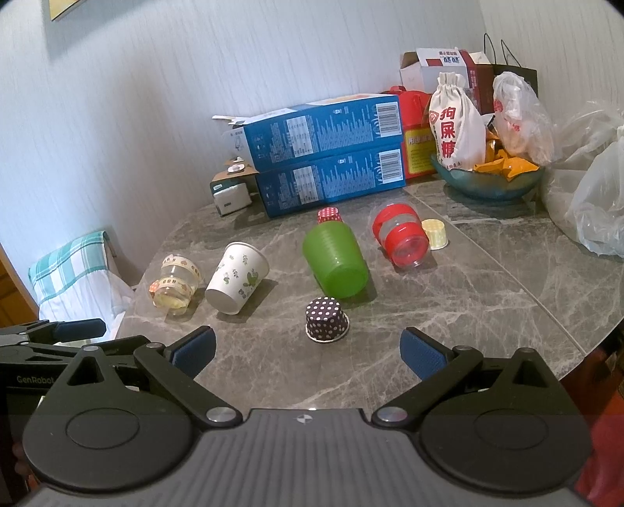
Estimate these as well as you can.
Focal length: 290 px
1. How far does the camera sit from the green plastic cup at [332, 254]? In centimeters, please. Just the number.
33.3
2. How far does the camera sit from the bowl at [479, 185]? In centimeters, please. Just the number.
41.2
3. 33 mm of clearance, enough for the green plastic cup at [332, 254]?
No
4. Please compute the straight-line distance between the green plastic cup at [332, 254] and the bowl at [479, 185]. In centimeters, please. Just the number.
29.4
